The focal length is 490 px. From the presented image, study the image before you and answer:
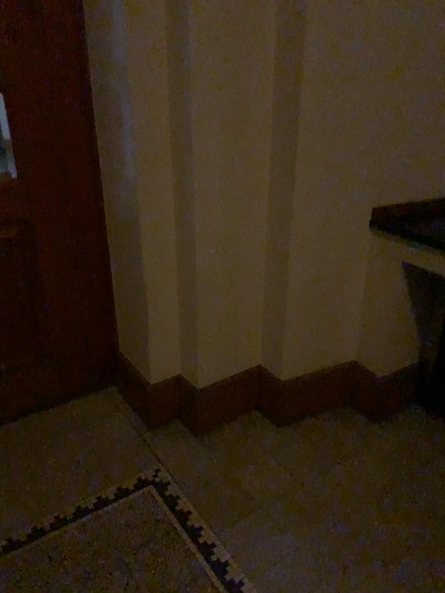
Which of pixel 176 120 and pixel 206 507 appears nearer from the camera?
pixel 176 120

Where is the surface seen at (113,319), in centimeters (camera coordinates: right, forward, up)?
(-50, 229, -14)

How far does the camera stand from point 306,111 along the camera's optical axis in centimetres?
170

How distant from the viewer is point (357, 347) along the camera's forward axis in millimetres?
2232

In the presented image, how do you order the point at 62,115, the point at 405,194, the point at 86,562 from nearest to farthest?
the point at 86,562 → the point at 62,115 → the point at 405,194

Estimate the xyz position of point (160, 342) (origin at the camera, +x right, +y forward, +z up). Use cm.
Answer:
(-27, 212, -23)

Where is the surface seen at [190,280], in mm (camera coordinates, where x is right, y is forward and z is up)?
(-122, 1904, 38)

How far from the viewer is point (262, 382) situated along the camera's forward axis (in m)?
2.27

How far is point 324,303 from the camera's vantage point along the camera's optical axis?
2.11m

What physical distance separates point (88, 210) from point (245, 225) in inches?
26.9

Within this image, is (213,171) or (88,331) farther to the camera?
(88,331)

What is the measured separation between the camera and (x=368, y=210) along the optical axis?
201 cm

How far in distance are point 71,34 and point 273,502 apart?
1.89 meters

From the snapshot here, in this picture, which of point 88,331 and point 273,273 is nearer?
point 273,273

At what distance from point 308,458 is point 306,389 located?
0.31 m

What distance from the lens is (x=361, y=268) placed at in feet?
6.91

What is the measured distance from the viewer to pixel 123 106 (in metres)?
1.75

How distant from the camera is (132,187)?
1.87 m

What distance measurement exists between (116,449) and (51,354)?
0.53m

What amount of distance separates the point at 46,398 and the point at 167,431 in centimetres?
60

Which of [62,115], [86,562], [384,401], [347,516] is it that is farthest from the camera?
[384,401]

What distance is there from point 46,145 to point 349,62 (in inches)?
46.2

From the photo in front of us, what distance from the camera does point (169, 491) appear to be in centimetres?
188
